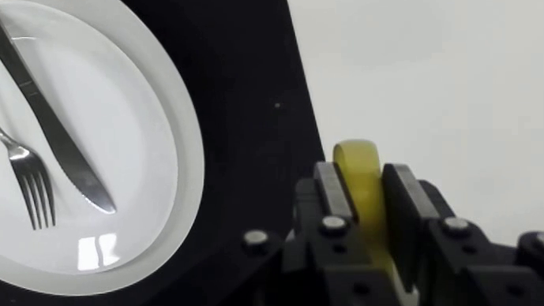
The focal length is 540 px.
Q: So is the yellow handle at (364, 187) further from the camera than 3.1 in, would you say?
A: Yes
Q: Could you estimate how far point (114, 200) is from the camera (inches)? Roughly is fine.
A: 14
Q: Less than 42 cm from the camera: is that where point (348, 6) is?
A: Yes
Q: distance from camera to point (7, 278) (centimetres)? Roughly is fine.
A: 40
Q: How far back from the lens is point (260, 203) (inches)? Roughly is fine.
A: 14
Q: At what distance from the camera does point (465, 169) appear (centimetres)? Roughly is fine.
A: 33
